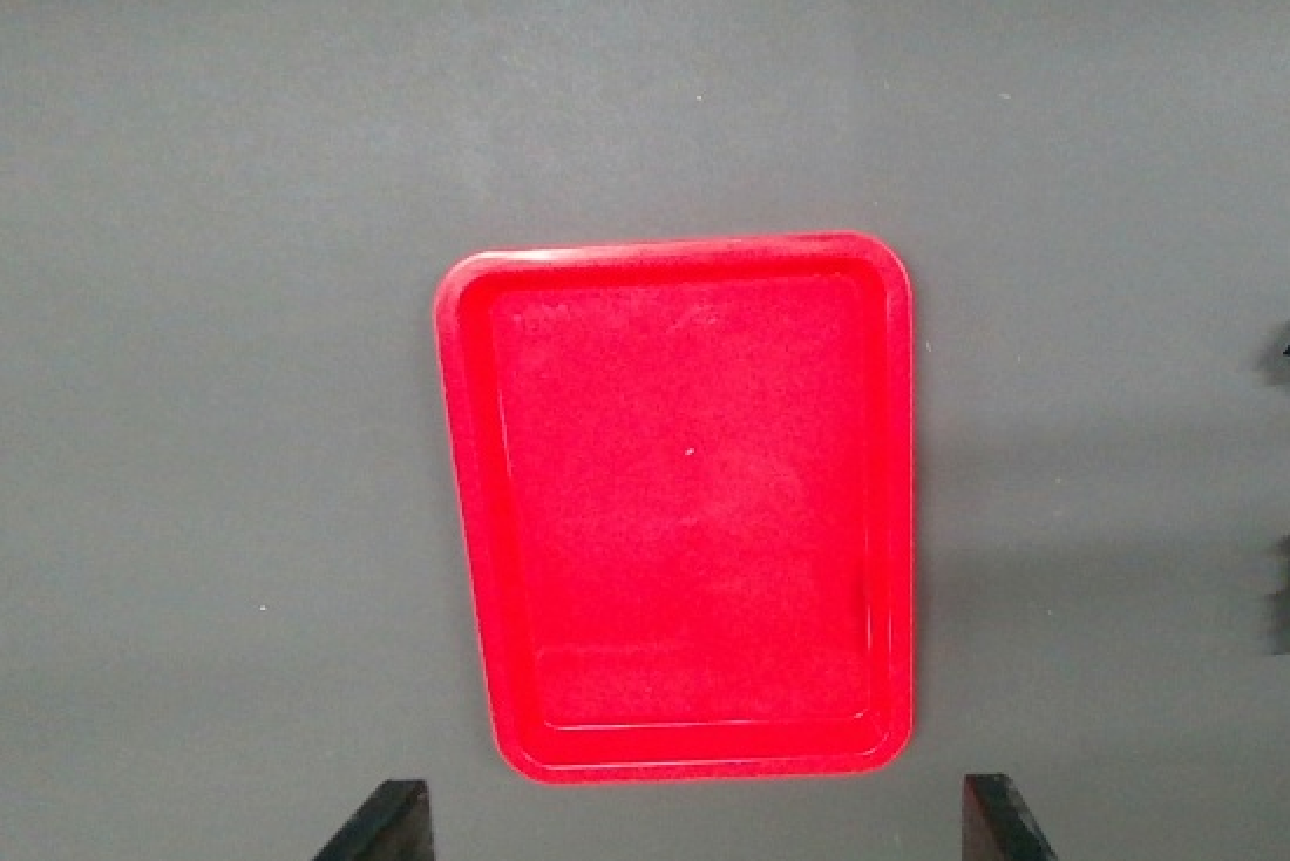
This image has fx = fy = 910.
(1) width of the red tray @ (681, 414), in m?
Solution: 0.269 m.
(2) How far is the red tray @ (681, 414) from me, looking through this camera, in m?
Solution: 0.542 m.
